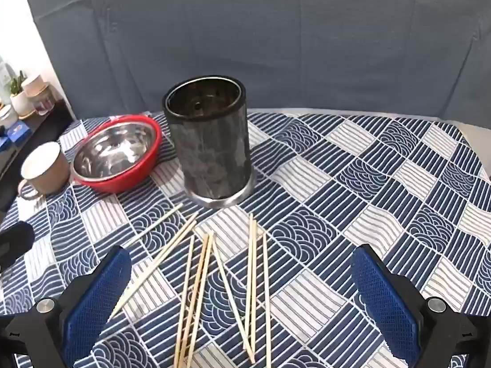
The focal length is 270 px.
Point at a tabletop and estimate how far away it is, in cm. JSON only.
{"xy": [393, 187], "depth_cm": 39.7}
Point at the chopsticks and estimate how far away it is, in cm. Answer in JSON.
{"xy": [194, 294], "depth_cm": 31.6}
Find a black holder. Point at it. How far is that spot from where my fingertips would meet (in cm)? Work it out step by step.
Where the fingertips would meet: pixel (239, 247), depth: about 12.9 cm
Black holder: pixel (209, 147), depth: about 33.3 cm
Forward = object depth - fingertip depth = 33.3 - 12.9 = 20.4 cm
Right of the fingertips: about -3.5 cm
Down from the fingertips: about -6.6 cm
Straight-line distance = sqrt(forward^2 + right^2 + down^2) = sqrt(20.4^2 + (-3.5)^2 + (-6.6)^2) = 21.7 cm
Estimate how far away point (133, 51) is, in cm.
49.6
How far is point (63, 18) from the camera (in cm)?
43.8
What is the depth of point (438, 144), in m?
0.455
